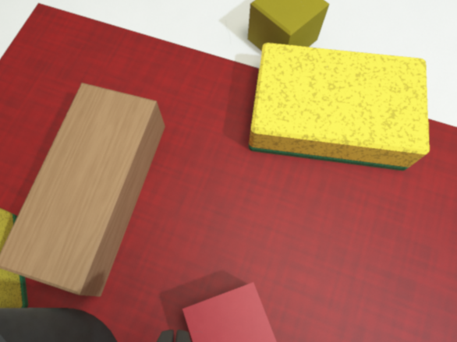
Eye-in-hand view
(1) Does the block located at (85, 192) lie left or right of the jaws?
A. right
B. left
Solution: B.
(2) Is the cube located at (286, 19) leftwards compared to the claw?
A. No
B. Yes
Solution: A.
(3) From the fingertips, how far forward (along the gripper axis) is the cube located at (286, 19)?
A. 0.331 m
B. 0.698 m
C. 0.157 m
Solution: C.
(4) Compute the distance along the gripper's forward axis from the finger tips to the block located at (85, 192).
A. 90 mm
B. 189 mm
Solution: A.
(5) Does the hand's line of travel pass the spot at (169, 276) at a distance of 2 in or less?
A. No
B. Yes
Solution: B.
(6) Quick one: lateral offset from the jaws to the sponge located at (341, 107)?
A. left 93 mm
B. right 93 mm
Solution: B.
